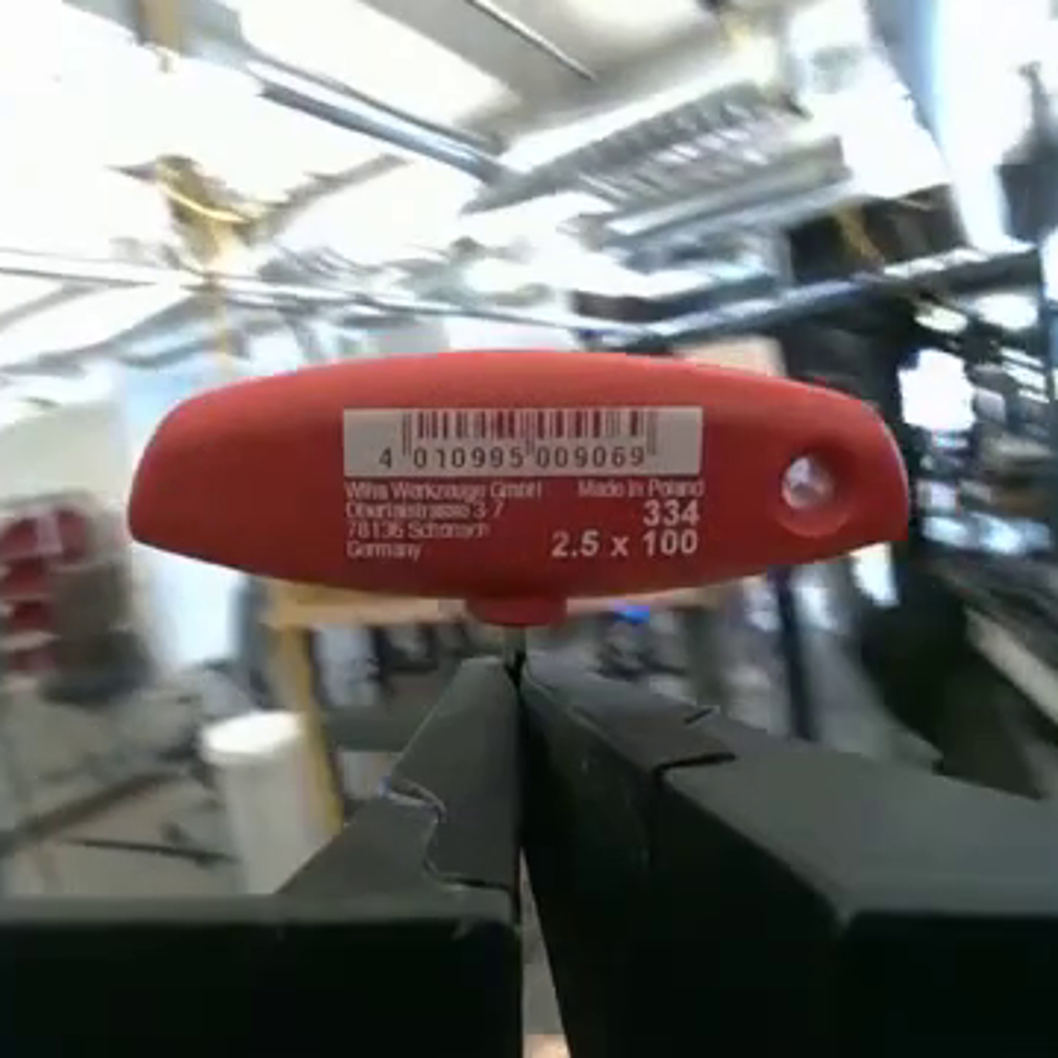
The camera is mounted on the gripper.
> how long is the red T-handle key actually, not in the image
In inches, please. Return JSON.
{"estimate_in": 3.3}
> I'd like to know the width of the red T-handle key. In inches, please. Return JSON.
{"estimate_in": 1.2}
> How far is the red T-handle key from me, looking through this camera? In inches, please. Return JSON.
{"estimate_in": 4.0}
